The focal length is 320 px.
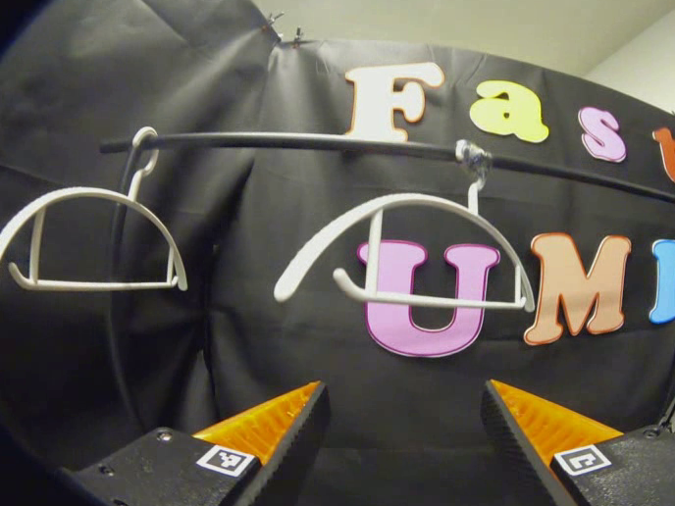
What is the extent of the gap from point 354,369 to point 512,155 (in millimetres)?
655

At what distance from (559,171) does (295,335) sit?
574mm

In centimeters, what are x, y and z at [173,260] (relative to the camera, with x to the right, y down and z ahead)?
(-23.4, 1.4, 39.9)

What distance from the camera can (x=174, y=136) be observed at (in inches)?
10.74

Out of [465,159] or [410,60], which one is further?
[410,60]

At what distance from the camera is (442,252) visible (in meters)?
0.627

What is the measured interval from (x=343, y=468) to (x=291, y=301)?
477 millimetres

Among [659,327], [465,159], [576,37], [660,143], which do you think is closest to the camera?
[465,159]

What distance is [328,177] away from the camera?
668 millimetres

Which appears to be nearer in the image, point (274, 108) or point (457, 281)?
point (457, 281)

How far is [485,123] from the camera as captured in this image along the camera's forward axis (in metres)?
0.632

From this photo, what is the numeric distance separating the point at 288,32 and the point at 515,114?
783 millimetres

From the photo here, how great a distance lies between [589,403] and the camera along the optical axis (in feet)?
1.652

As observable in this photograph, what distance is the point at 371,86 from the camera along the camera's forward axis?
682 millimetres

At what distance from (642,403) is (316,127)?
1198mm

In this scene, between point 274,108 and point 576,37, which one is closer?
point 274,108

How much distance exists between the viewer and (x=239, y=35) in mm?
576

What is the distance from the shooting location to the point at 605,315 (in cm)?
53.7

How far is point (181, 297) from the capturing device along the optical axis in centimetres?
56.3

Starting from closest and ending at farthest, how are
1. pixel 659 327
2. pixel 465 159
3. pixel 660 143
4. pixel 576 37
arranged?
pixel 465 159
pixel 659 327
pixel 660 143
pixel 576 37

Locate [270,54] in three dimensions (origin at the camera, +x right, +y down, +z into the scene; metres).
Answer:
(-0.232, -0.633, 0.720)

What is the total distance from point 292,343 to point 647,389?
0.948 meters

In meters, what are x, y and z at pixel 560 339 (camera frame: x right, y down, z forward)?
(0.501, 0.240, 0.563)
